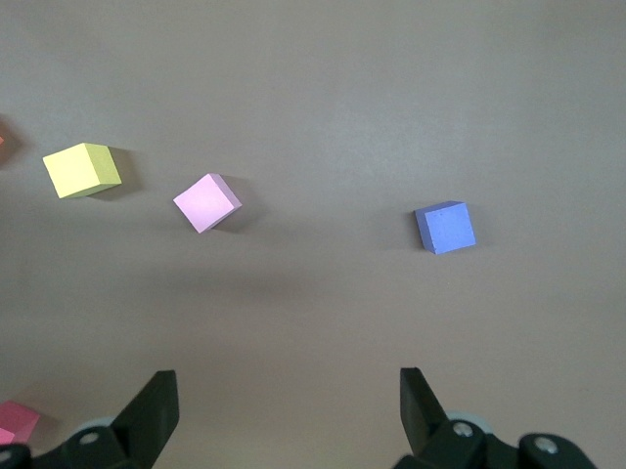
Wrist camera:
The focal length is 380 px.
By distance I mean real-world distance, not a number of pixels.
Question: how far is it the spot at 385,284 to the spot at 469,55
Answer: 36.2 cm

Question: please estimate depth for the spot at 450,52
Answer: 54.5 cm

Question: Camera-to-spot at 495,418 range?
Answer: 62.4 cm

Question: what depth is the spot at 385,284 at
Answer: 59.5 cm

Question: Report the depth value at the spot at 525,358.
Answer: 60.8 cm

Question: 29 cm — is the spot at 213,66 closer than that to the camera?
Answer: No

